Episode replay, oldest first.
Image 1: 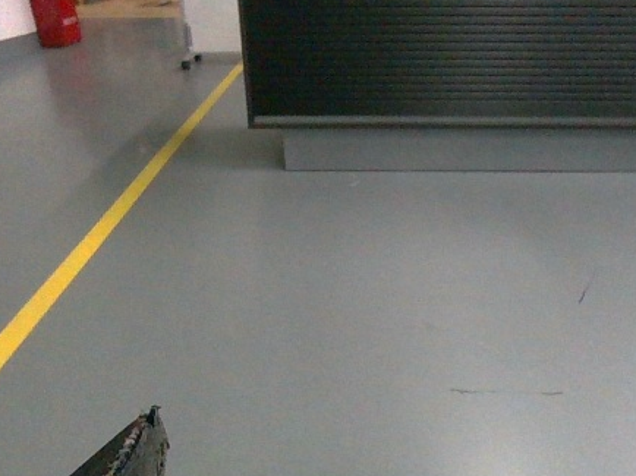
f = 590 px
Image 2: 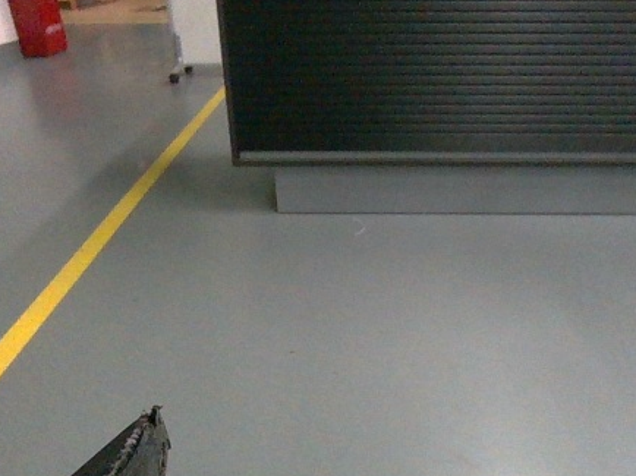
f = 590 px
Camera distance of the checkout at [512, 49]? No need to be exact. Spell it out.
One hundred thirty-nine centimetres
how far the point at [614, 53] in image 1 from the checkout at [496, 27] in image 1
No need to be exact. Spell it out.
Thirty-four centimetres
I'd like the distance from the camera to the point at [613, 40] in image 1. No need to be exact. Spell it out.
One hundred sixty-five centimetres
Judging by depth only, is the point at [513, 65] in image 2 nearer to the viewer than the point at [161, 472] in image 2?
No
